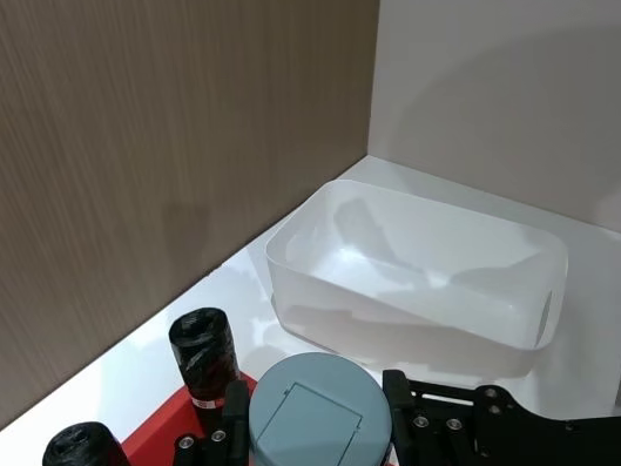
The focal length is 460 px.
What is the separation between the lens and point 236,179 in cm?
63.0

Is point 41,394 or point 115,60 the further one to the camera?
point 41,394

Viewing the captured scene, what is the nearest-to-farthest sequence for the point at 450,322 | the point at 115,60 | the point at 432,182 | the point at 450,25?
the point at 115,60
the point at 450,322
the point at 450,25
the point at 432,182

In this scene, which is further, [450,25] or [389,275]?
[450,25]

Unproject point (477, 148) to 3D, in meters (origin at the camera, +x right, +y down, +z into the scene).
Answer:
(0.284, -0.144, 0.797)

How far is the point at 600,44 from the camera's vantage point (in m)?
0.627

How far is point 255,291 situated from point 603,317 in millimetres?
447

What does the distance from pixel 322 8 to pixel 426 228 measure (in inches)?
13.27

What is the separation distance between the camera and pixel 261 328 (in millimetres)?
576

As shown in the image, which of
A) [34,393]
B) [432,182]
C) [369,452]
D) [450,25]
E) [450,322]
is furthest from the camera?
[432,182]

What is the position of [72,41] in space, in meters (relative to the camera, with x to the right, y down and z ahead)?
(-0.203, -0.163, 0.387)

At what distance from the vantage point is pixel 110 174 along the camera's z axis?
46.4 centimetres

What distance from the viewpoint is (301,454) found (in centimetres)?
15.5

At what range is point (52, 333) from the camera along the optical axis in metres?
0.472

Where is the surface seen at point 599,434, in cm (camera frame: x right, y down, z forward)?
(12.7, 8.9, 20.4)

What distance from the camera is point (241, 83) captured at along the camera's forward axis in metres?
0.572

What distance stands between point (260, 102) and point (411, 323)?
350mm

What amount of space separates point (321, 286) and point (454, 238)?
215mm

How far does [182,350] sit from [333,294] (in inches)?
7.04

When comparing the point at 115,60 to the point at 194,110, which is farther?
the point at 194,110

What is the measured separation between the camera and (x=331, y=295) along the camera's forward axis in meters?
0.476

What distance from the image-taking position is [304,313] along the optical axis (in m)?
0.523

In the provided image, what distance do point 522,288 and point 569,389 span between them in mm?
127
